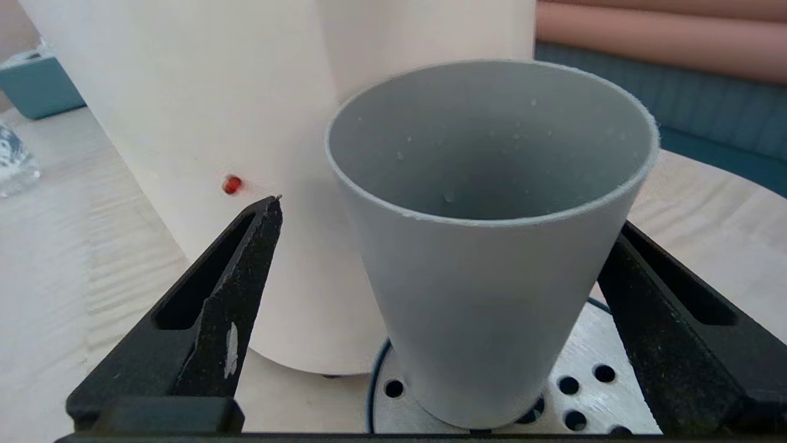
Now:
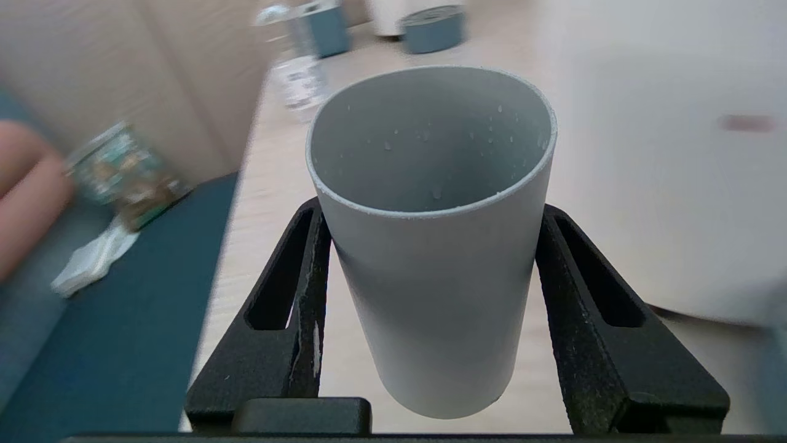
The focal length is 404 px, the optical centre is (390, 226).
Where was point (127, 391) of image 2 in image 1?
out of view
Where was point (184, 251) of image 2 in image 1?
out of view
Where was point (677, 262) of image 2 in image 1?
[300, 322]
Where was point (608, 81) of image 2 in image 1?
[132, 142]
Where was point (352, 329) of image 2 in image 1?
out of view
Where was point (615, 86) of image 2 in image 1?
[138, 147]
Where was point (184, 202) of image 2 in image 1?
out of view
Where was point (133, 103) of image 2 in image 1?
out of view
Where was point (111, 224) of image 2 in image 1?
out of view
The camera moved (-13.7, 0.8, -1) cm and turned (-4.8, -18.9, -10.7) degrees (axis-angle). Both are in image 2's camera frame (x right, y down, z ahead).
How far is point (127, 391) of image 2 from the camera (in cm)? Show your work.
Match in image 1: out of view, so can't triangulate
Depth by eye ≈ 65.1 cm
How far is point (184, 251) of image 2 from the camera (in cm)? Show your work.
Match in image 1: out of view, so can't triangulate
Depth by eye ≈ 92.8 cm
